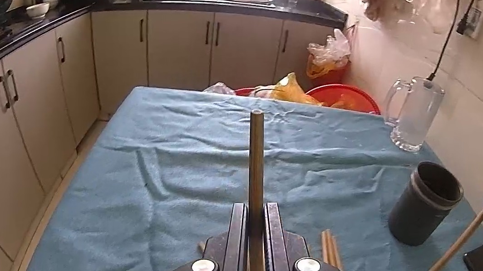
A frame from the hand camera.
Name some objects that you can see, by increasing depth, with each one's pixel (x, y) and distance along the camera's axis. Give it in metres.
dark gray cup: [432, 191], 0.295 m
clear glass mug: [422, 102], 0.504 m
yellow plastic bag: [288, 89], 0.898 m
white bowl: [38, 11], 0.970 m
white plastic bag: [337, 48], 1.221 m

